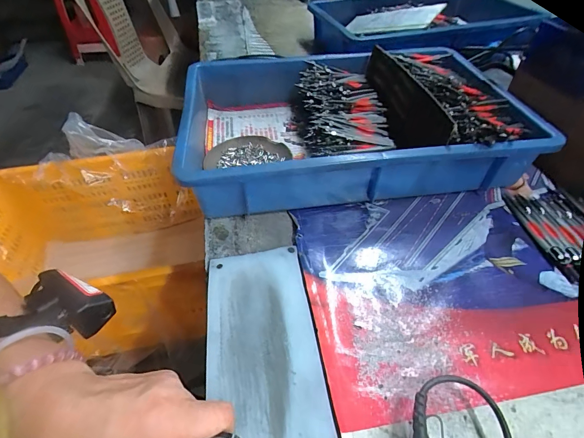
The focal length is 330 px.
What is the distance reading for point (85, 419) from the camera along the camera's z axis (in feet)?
0.621

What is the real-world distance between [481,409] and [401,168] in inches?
9.20

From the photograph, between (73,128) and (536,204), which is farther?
(73,128)

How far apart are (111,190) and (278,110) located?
1.505 feet

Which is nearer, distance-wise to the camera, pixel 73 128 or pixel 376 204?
pixel 376 204

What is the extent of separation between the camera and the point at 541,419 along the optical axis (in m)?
0.251

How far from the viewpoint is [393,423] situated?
0.247 meters

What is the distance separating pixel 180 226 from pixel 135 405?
702 mm

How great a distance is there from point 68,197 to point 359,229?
703 mm

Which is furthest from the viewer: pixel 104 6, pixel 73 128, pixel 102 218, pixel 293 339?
pixel 104 6

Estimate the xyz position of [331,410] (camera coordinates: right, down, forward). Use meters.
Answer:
(0.030, 0.146, 0.249)

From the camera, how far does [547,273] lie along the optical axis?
34.2 cm

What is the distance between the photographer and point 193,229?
0.866 metres

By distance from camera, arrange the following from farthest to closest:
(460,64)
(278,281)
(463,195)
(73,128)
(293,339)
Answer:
(73,128) > (460,64) > (463,195) > (278,281) > (293,339)

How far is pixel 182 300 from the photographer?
1.935ft

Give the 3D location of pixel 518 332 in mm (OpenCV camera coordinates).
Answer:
(205, 103, 297)

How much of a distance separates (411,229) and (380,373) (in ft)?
0.566

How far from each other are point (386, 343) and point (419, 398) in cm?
5.3

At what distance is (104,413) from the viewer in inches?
7.55

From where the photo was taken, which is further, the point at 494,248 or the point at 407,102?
the point at 407,102

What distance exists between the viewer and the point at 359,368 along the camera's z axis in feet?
0.901

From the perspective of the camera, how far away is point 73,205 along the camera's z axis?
77.6 centimetres

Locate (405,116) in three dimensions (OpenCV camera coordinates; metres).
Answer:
(0.153, -0.137, 0.441)
